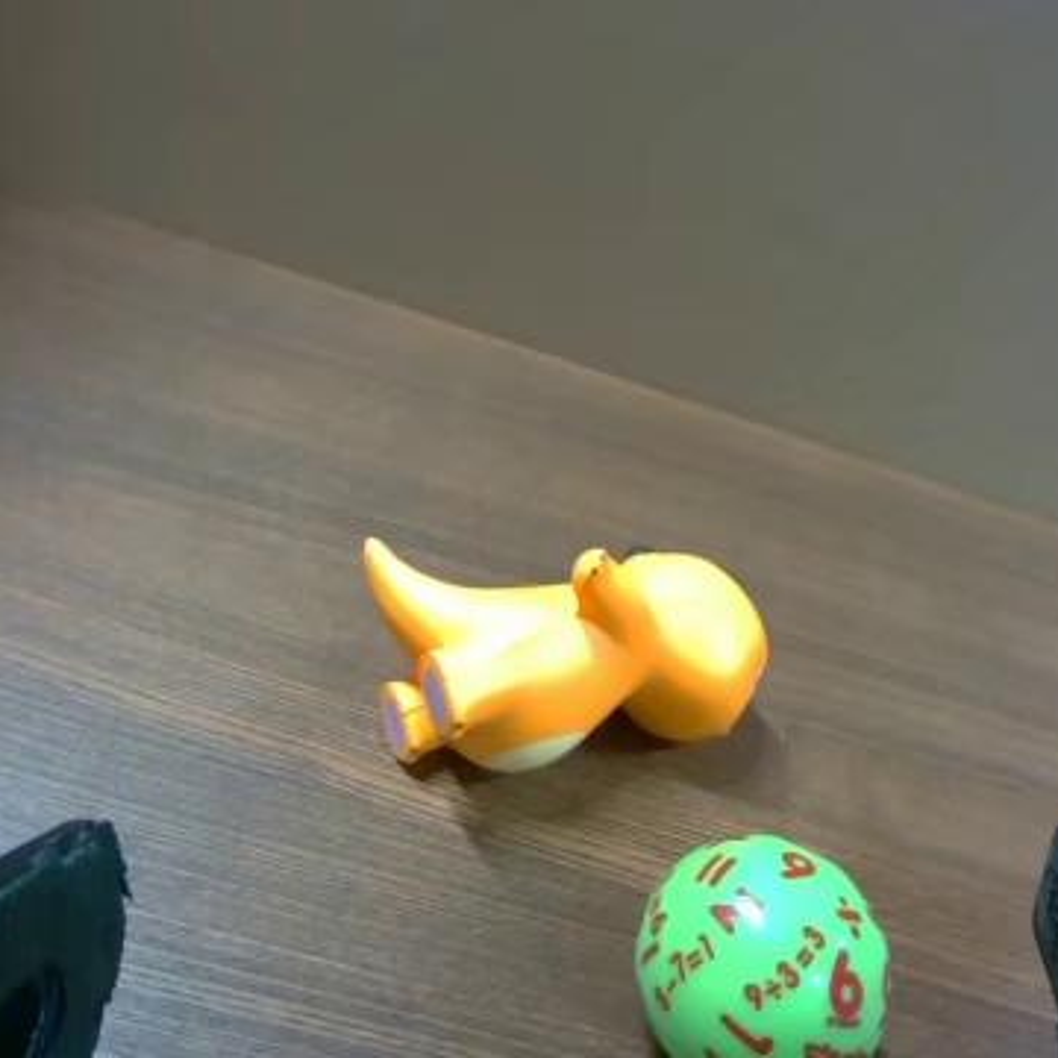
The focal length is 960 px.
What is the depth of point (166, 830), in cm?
27.3
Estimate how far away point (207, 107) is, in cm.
58.5
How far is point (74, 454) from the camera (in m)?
0.406
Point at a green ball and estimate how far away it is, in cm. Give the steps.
Position in the image: (765, 983)
Edges: (636, 946), (886, 946)
Apparent size = 886 - 636 = 250 px
True size: about 6.3 cm
Distance from the camera = focal length * true size / apparent size = 960 * 6.3 / 250 = 24.2 cm
